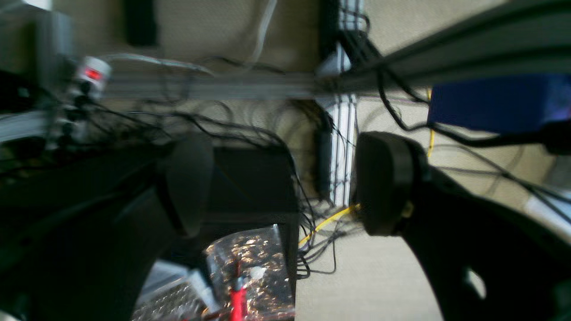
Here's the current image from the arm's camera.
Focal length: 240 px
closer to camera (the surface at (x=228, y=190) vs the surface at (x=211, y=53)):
the surface at (x=228, y=190)
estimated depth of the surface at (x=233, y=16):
60 cm
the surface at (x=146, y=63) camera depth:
63 cm
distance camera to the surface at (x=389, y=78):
37 cm
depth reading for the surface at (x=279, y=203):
34 cm
